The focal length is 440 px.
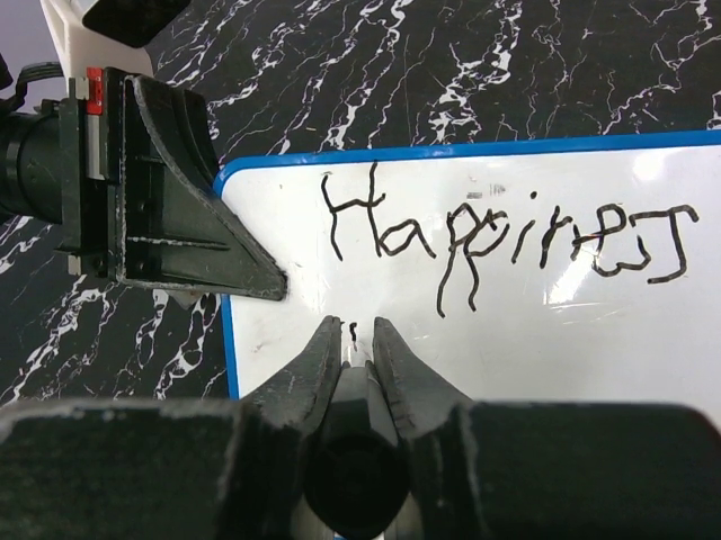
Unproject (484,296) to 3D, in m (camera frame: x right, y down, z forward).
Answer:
(0.054, 0.010, 0.198)

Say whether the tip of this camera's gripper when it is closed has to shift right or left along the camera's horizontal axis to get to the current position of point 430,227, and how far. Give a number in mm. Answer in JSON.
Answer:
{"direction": "right", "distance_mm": 32}

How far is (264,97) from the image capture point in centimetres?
51.0

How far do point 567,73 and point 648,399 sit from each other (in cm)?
34.4

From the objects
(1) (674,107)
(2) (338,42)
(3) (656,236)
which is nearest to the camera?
(3) (656,236)

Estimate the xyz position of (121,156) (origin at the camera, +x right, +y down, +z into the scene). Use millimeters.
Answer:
(-113, -55, 204)

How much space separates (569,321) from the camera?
18.9 cm

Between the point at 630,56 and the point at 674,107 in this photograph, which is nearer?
the point at 674,107

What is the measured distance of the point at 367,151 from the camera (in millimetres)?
202

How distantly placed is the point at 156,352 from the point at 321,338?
0.956ft

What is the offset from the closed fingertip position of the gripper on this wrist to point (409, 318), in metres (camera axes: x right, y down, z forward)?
(0.023, 0.002, 0.060)

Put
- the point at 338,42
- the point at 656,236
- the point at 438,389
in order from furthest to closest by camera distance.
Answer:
the point at 338,42
the point at 656,236
the point at 438,389

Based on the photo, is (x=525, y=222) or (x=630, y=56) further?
(x=630, y=56)

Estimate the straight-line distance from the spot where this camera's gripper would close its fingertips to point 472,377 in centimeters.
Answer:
8.1

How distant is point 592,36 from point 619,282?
0.367 meters

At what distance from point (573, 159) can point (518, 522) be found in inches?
7.05

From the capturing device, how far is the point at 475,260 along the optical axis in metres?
0.197

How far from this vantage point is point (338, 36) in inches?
21.19

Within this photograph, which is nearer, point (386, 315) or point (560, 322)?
point (560, 322)

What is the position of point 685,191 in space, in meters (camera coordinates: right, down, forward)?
(0.125, -0.032, 0.170)

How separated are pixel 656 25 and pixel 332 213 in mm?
418

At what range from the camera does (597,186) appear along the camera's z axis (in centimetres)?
17.8

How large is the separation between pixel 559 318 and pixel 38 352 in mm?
434

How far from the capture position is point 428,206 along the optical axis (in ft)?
0.650

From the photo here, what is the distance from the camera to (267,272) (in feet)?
0.710

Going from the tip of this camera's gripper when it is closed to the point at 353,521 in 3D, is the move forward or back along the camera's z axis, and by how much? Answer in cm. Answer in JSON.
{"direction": "back", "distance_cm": 8.2}

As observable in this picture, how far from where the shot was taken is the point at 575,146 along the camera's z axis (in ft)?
0.585
